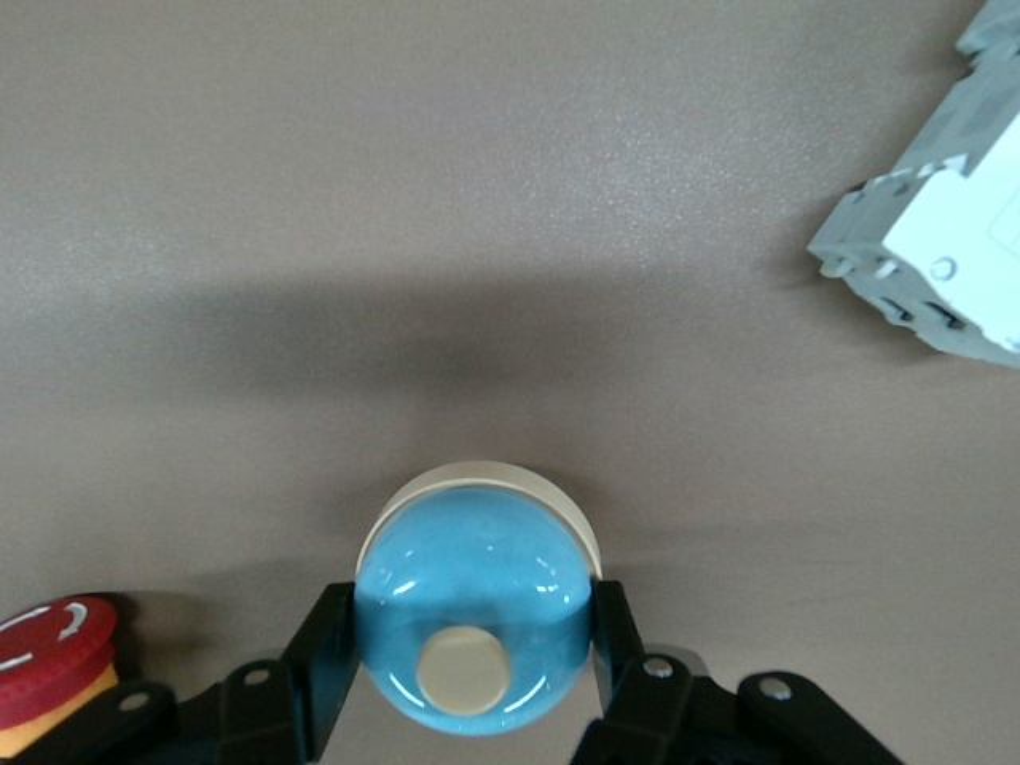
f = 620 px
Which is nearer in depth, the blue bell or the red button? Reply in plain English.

The blue bell is in front.

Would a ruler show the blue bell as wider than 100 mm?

Nope

